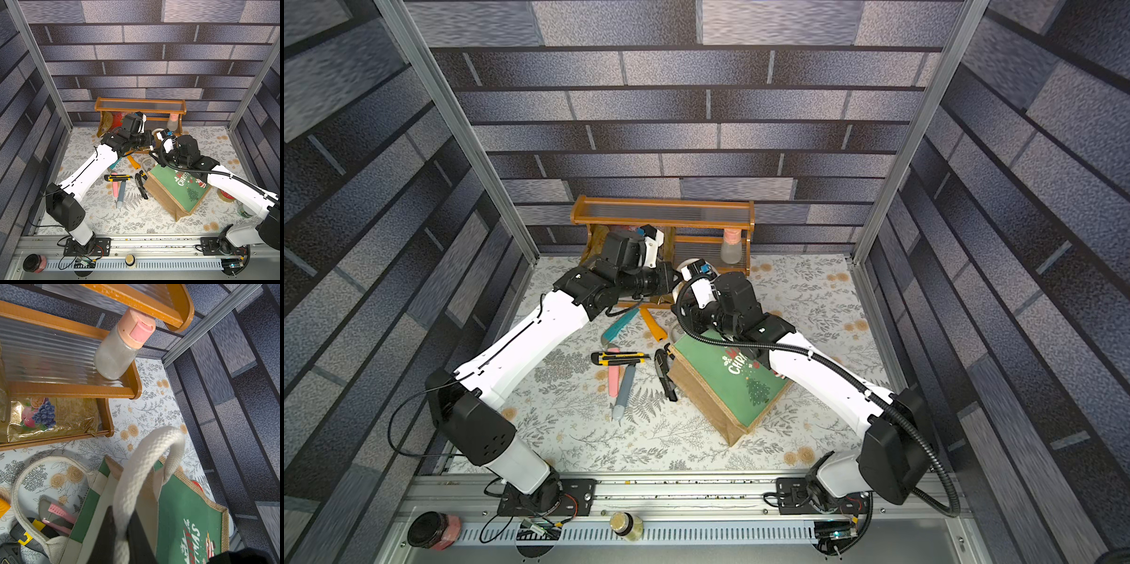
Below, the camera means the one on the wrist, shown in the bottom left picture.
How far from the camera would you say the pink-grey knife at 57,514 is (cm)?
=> 29.2 centimetres
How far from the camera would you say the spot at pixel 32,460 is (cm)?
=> 29.9 centimetres
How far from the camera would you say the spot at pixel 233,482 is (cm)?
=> 66.9 centimetres
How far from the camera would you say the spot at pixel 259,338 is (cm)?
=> 55.8 centimetres
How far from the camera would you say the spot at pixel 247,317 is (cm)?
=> 57.1 centimetres
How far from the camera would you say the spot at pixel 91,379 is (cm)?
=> 27.0 centimetres
